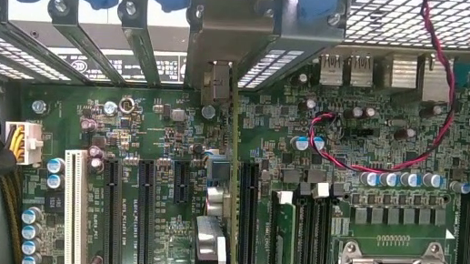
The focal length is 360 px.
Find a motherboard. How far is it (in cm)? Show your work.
Location: (357, 242)
Opposite edges: (23, 184), (459, 215)
Span in the image = √((459 - 23)² + (215 - 184)²) = 437 px
Real span ≈ 27.3 cm
Depth = focal length × real span / span in the image = 360 × 27.3 / 437 = 22.5 cm
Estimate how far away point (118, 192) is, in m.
0.215
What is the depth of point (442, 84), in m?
0.193
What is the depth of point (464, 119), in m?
0.225
